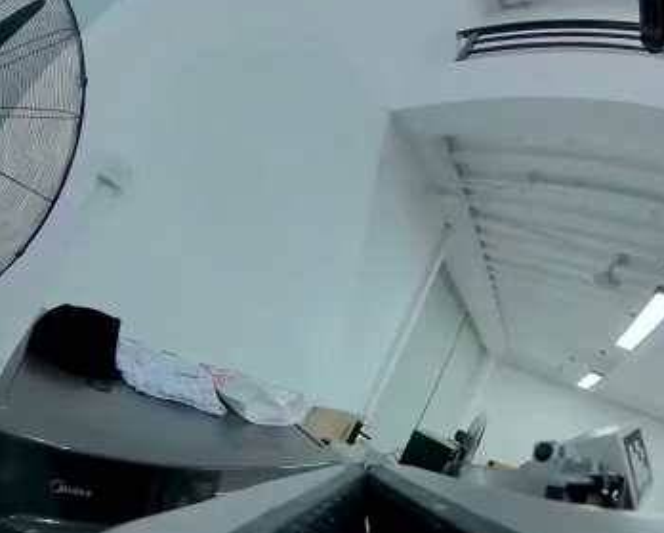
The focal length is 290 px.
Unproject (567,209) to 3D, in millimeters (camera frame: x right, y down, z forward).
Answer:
(1627, -471, 1663)

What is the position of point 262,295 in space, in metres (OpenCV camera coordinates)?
(-0.302, 0.119, 1.234)

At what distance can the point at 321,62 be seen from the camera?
1.254m

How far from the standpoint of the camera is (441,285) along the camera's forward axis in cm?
272.2

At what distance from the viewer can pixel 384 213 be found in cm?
174.2

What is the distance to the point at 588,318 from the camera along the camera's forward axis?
2350mm

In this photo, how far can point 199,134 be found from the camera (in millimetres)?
973

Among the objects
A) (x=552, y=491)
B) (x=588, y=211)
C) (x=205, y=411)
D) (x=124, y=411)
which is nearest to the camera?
(x=552, y=491)

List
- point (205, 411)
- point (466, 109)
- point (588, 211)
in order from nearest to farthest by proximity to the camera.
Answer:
point (205, 411) < point (466, 109) < point (588, 211)

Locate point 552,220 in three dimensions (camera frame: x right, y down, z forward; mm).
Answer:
(1640, -410, 1839)

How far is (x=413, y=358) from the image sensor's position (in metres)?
2.507

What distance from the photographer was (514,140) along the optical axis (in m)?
1.578

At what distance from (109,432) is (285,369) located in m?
1.122

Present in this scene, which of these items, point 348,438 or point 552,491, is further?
point 348,438

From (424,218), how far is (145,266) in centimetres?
179.8

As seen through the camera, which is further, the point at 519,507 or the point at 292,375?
the point at 292,375

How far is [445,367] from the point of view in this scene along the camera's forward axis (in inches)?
124.81

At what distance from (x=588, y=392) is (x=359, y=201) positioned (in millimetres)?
3915

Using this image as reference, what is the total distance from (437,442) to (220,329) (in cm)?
178.6

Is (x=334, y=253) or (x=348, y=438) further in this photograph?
(x=348, y=438)

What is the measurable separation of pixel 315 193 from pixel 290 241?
259mm

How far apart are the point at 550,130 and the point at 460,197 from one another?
3.234 ft

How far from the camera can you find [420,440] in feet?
6.255
